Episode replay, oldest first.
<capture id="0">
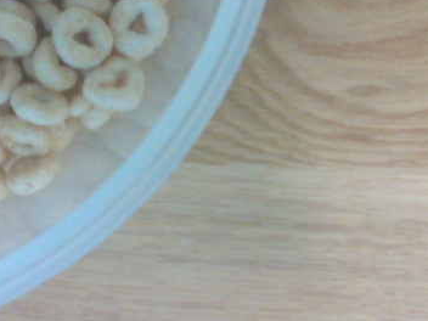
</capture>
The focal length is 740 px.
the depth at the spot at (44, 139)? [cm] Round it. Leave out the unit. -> 16
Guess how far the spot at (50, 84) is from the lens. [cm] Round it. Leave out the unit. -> 15
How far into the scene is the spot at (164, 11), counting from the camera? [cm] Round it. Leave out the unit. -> 16
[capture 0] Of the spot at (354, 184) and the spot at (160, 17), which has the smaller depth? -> spot at (160, 17)
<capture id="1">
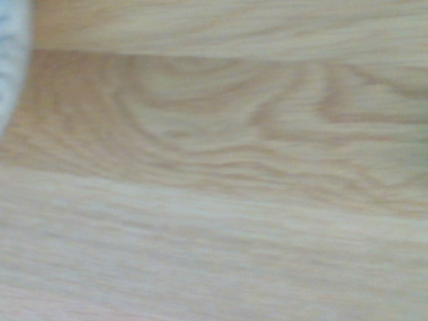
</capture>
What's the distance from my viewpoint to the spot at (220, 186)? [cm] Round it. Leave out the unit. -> 28
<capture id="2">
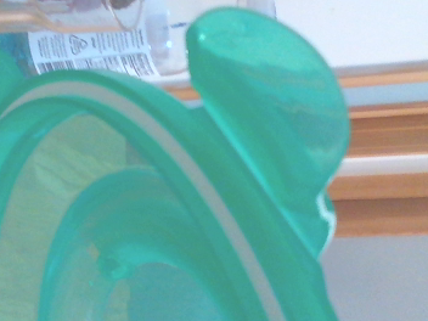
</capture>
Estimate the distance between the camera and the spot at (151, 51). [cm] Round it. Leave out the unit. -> 52
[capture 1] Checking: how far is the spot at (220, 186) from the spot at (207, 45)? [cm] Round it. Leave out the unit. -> 5
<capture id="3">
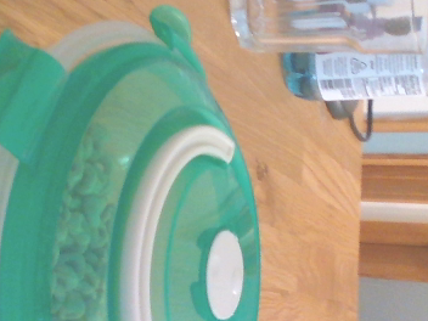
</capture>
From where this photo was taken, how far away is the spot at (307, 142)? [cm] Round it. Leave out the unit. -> 74
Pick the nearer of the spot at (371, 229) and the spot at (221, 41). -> spot at (221, 41)
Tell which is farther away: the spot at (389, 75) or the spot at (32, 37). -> spot at (389, 75)
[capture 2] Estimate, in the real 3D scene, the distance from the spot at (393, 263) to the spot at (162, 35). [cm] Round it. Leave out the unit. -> 63
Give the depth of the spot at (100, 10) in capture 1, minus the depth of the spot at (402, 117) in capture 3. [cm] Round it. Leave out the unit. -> -84
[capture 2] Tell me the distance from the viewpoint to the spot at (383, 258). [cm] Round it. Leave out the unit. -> 103
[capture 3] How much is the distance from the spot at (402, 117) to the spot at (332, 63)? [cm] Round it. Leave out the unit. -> 50
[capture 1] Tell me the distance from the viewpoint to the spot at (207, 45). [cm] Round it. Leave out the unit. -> 28
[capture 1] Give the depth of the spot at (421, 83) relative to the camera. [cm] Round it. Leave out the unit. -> 25
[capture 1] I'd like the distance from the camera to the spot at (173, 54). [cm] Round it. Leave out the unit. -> 28
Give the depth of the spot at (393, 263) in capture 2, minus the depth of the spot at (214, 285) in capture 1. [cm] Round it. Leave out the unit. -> 75
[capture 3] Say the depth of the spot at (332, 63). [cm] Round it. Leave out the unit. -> 66
